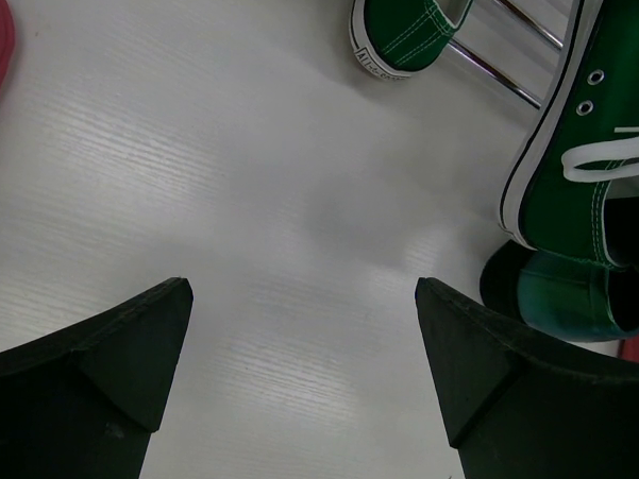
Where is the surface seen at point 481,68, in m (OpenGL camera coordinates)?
(0.141, 0.149, -0.360)

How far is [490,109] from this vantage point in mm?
368

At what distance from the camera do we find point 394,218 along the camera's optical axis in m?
0.341

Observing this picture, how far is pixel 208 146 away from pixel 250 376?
0.554 ft

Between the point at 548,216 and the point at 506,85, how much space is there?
0.171m

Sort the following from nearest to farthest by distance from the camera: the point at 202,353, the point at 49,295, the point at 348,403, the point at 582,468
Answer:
the point at 582,468 → the point at 49,295 → the point at 202,353 → the point at 348,403

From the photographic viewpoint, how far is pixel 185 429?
0.292m

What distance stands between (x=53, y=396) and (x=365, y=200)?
0.276 m

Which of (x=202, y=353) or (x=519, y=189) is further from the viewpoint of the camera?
(x=202, y=353)

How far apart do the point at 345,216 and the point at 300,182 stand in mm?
44

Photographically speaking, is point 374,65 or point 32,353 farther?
point 374,65

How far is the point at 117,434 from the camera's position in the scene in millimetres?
97

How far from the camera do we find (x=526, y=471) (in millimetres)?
77

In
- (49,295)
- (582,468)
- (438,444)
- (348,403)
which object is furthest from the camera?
(438,444)

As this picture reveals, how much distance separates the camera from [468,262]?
1.210 ft

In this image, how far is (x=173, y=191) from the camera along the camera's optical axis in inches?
11.06

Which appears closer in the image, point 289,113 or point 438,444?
point 289,113

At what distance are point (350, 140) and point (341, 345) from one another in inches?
6.36

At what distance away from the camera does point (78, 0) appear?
0.838 ft

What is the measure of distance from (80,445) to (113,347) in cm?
2.1

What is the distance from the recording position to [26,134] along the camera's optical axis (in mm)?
250

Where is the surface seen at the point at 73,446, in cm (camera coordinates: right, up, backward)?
(-4.8, -4.0, -8.0)

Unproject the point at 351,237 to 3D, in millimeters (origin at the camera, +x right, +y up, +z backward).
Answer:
(25, 2, -328)
